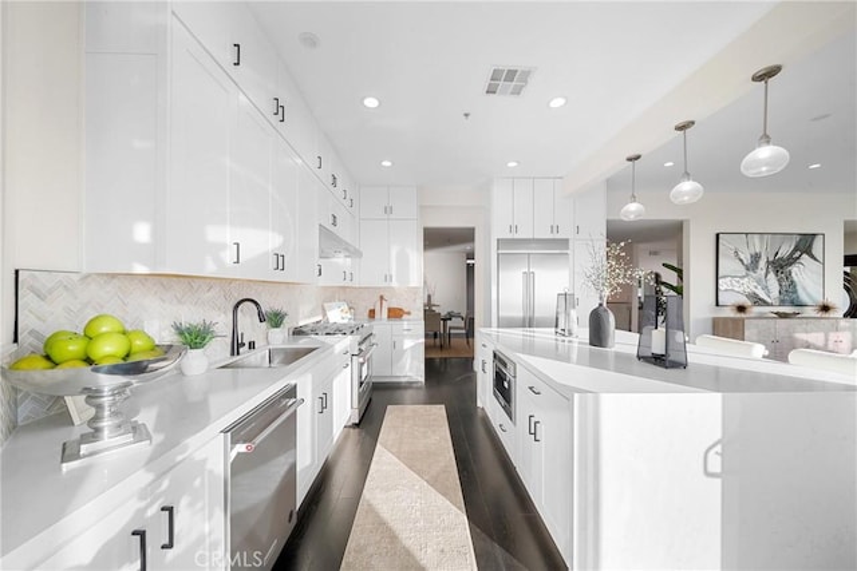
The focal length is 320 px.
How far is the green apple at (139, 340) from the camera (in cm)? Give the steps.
Endpoints: (129, 347), (155, 343)
Physical size ≈ 8.4 cm
Apparent size = sqrt((155 - 129)^2 + (347 - 343)^2) = 26 px
Distance from the camera = focal length * physical size / apparent size = 320 * 8.4 / 26 = 103.4 cm
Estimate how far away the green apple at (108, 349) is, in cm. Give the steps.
Endpoints: (86, 349), (130, 344)
Physical size ≈ 13.1 cm
Apparent size = sqrt((130 - 86)^2 + (349 - 344)^2) = 44 px
Distance from the camera = focal length * physical size / apparent size = 320 * 13.1 / 44 = 95.3 cm
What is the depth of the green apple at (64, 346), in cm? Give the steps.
Endpoints: (44, 348), (87, 348)
Physical size ≈ 12.2 cm
Apparent size = 87 - 44 = 43 px
Distance from the camera = focal length * physical size / apparent size = 320 * 12.2 / 43 = 90.8 cm
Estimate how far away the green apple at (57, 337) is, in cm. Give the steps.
Endpoints: (42, 351), (75, 331)
Physical size ≈ 11.3 cm
Apparent size = sqrt((75 - 42)^2 + (351 - 331)^2) = 39 px
Distance from the camera = focal length * physical size / apparent size = 320 * 11.3 / 39 = 92.7 cm
